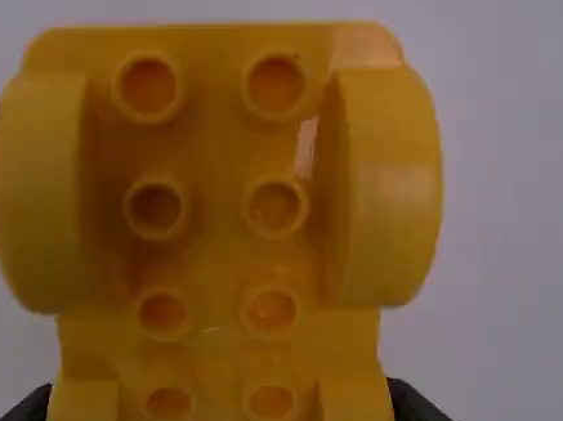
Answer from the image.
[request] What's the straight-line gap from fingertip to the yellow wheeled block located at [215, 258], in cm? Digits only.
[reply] 4
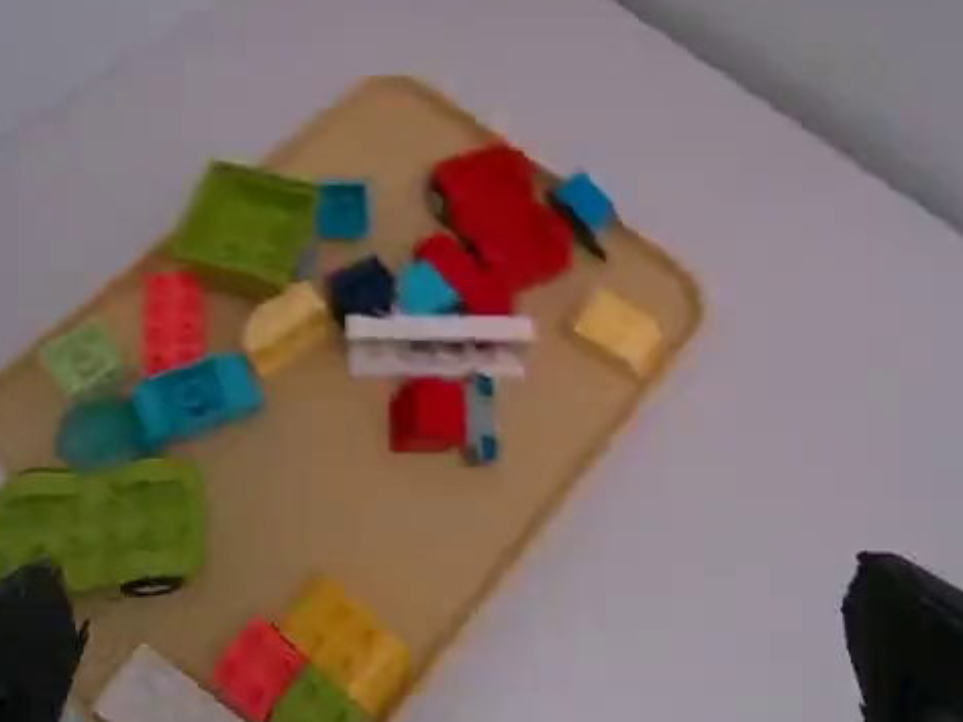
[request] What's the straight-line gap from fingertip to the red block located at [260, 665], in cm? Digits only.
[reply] 30
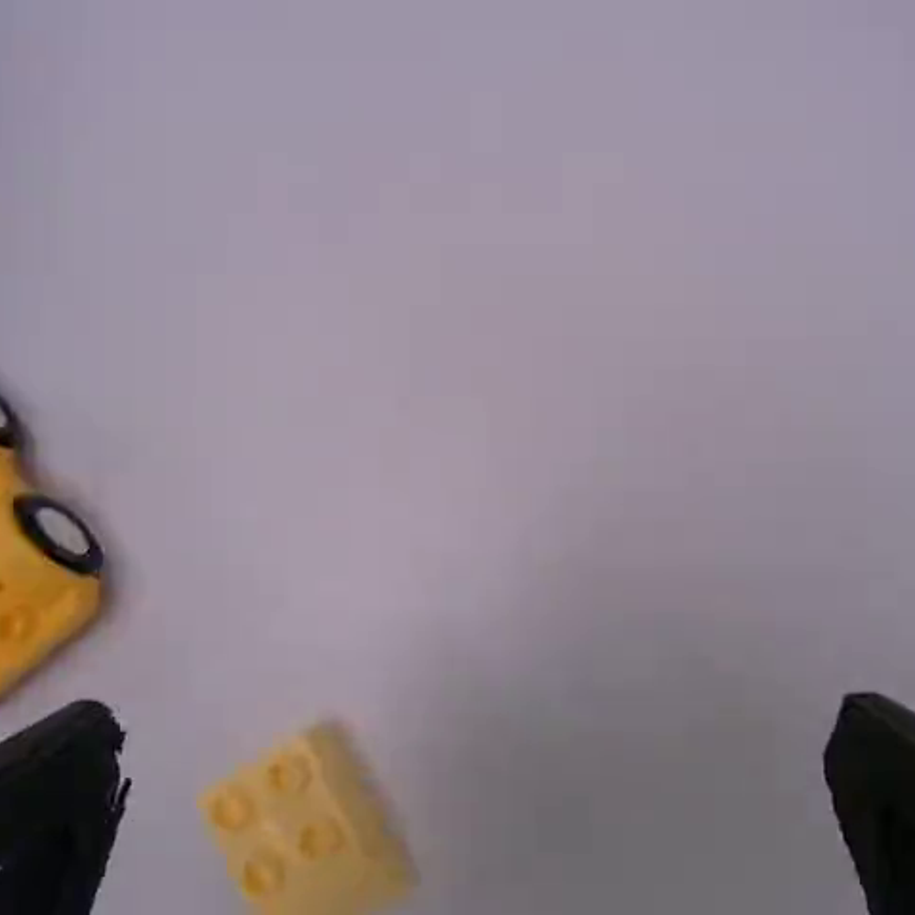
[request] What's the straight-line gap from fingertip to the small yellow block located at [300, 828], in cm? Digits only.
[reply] 11
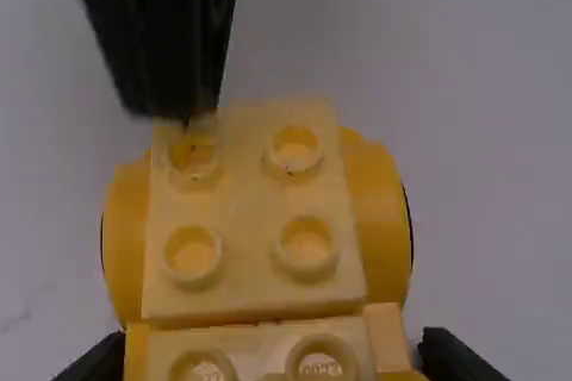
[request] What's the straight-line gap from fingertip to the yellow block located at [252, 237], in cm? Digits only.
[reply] 4
